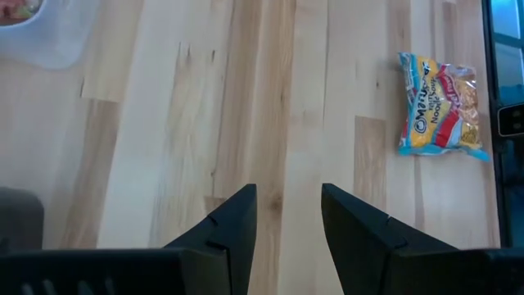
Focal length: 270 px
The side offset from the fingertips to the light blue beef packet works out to 213 mm to the right.
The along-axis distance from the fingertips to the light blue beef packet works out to 238 mm.
